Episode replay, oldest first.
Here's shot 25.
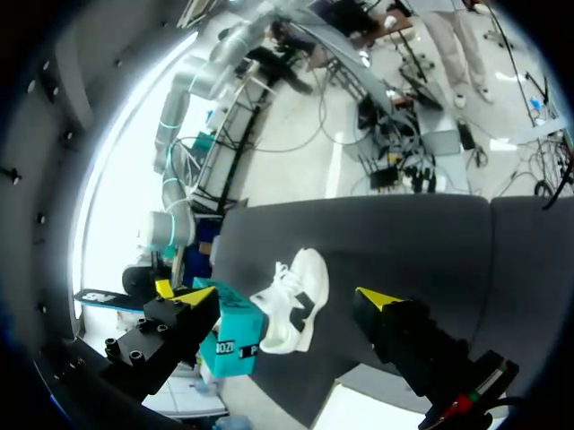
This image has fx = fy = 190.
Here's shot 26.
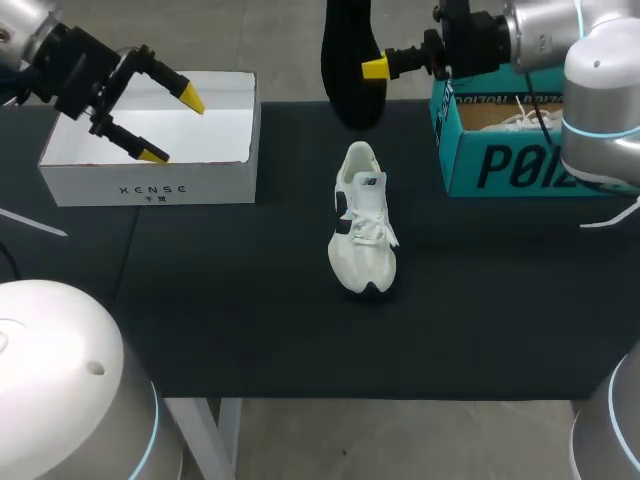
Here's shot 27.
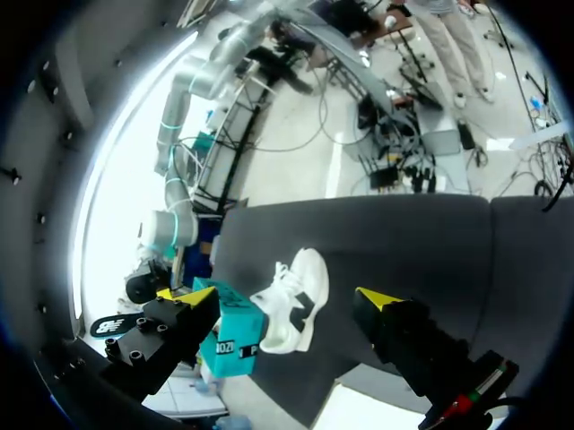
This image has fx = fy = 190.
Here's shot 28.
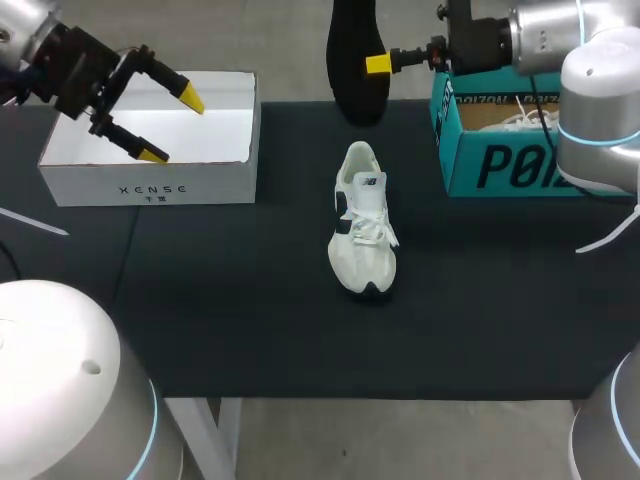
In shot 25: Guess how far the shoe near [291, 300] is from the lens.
About 41.0 cm.
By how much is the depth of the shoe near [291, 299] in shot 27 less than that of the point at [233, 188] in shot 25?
287.7 cm.
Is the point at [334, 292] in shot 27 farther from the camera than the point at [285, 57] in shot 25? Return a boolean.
False
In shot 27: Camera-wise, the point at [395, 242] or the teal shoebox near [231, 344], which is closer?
The point at [395, 242].
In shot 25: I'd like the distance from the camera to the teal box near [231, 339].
About 50.3 cm.
